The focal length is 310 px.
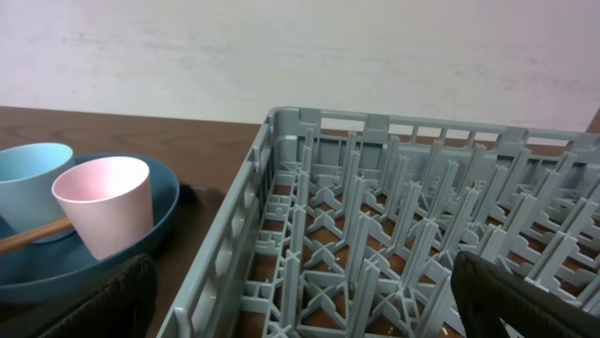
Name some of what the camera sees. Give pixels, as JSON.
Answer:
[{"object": "grey rack", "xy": [376, 234]}]

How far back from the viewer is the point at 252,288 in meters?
0.265

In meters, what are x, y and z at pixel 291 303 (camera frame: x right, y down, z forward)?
(-0.005, 0.102, 0.228)

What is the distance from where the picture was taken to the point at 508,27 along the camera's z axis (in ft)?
1.637

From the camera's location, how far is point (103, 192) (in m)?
0.296

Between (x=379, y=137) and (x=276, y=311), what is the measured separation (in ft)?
0.846

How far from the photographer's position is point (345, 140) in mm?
418

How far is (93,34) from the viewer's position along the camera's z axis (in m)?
0.546

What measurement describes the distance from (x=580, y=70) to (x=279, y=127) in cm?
54.1

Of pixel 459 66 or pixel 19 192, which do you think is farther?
pixel 459 66

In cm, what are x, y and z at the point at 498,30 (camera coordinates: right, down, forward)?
(33.5, -22.8, 50.1)

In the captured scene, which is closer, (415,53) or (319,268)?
(319,268)

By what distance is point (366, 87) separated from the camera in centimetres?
56.4

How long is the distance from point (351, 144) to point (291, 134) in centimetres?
8.2

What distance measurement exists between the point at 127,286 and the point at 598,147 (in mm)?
522

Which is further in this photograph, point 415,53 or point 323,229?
point 415,53

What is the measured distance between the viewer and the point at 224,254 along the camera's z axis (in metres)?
0.224

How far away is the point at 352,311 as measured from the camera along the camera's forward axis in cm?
23.0
